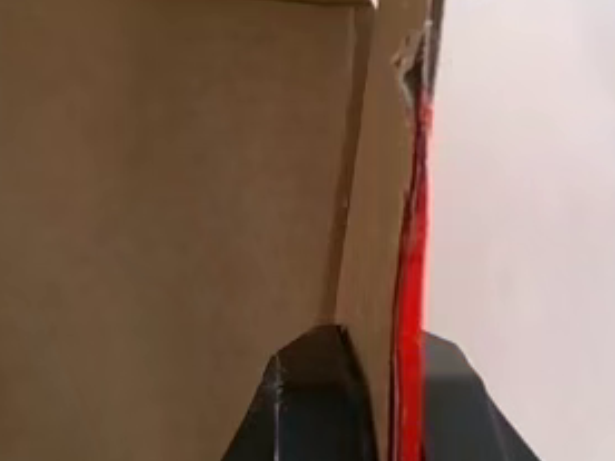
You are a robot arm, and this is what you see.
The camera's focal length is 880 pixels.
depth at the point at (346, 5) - 14.8 centimetres
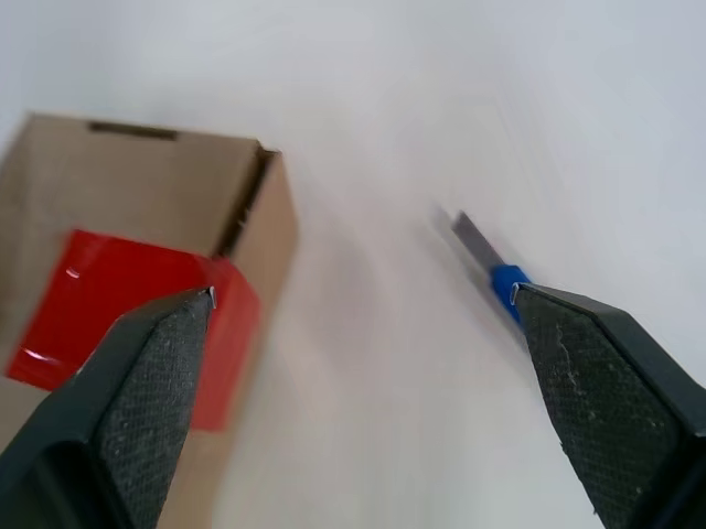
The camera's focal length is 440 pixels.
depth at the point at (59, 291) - 12.1 centimetres
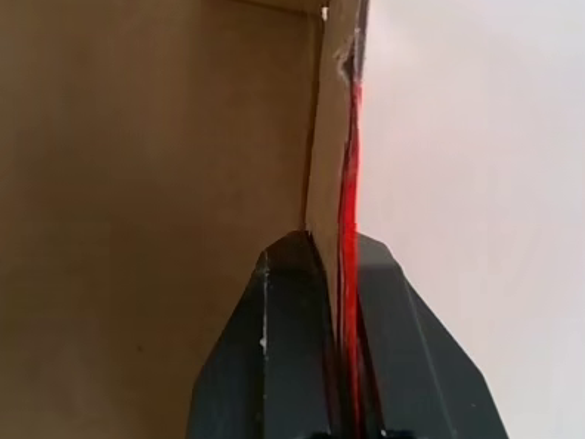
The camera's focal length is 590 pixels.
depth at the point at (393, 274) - 7.4 centimetres
